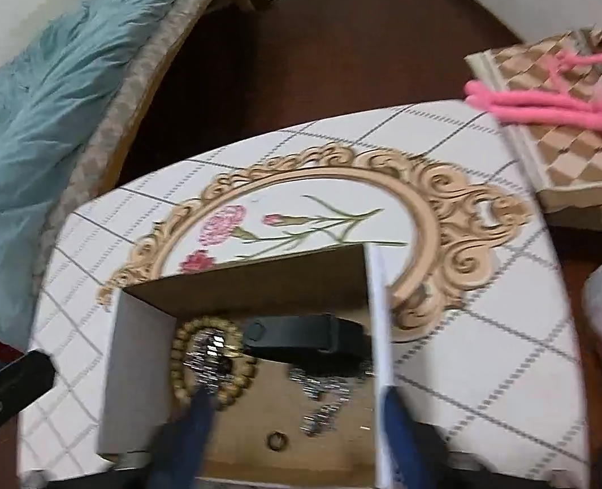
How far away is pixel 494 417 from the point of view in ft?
0.56

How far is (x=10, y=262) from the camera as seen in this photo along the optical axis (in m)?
0.36

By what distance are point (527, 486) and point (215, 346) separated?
0.23m

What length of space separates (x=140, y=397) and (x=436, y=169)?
0.29 m

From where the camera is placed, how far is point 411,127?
0.30m

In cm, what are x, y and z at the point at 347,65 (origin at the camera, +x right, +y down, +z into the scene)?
(17.1, -67.1, 117.0)

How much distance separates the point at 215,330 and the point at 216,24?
2.28 metres

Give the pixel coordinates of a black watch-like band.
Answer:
[299,338]

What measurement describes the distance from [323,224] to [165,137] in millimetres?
1255

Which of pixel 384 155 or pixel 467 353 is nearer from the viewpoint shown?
pixel 467 353

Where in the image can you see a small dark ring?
[277, 440]

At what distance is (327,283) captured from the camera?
0.21 meters

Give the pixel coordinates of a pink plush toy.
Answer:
[576,95]

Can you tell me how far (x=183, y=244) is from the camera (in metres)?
0.32

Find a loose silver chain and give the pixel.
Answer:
(325, 400)

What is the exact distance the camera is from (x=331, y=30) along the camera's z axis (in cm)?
136.3

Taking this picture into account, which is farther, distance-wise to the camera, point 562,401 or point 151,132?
point 151,132

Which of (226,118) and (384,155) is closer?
(384,155)

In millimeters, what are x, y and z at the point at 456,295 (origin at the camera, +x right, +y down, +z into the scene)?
(104, 31, 216)

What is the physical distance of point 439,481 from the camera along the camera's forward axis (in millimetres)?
63

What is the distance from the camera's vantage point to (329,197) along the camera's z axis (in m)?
0.29

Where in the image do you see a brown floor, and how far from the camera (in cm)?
(299, 60), 128.8 cm
